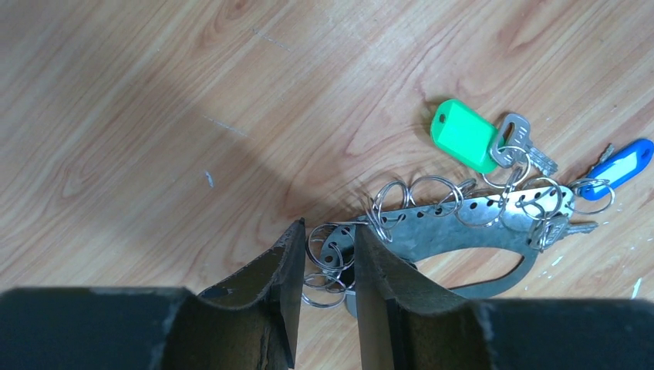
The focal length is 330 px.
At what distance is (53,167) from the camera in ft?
0.387

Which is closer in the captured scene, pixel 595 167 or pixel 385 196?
pixel 385 196

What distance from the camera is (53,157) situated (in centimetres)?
11.7

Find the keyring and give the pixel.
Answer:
(379, 219)

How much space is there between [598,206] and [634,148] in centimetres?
3.9

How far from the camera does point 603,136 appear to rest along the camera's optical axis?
0.586 ft

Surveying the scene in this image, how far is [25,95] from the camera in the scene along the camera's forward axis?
0.107m

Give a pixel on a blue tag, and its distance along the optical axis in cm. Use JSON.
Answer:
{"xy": [621, 166], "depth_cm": 18.8}

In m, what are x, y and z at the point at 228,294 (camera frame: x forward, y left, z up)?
(0.070, 0.022, -0.023)

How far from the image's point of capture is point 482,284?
0.206m

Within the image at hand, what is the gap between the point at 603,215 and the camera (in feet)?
0.686

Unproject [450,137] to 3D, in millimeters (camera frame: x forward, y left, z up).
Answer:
(143, -50, 22)

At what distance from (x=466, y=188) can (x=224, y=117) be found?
0.399 ft

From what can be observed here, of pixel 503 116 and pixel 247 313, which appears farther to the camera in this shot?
pixel 503 116

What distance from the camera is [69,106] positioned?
4.37 inches

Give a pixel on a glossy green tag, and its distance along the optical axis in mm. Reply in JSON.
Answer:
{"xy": [463, 136], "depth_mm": 146}

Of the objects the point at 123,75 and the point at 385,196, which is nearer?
the point at 123,75

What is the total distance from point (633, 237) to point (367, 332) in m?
0.237

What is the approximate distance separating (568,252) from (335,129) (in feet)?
0.606

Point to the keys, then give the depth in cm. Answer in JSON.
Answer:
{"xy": [518, 142], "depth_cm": 16.2}

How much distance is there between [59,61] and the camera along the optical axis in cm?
10.5
